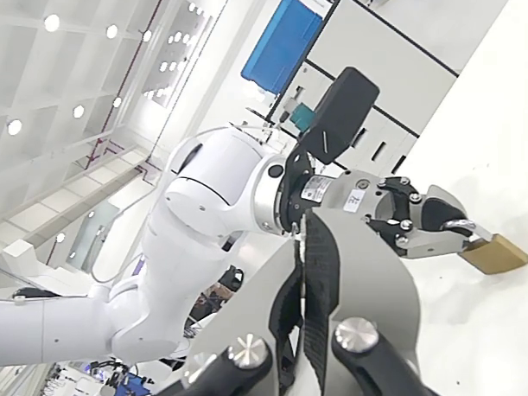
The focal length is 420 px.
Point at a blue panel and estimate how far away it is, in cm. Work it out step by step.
Position in the image: (283, 40)
Edges: (259, 87), (306, 6)
Apparent span = sqrt((306 - 259)**2 + (87 - 6)**2) = 94 px
Physical span ~ 42.6 cm
Distance from the camera = focal length * physical span / apparent span = 420 * 42.6 / 94 = 190.3 cm
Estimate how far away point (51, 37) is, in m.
4.21
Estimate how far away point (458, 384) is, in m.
0.31
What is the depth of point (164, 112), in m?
5.99
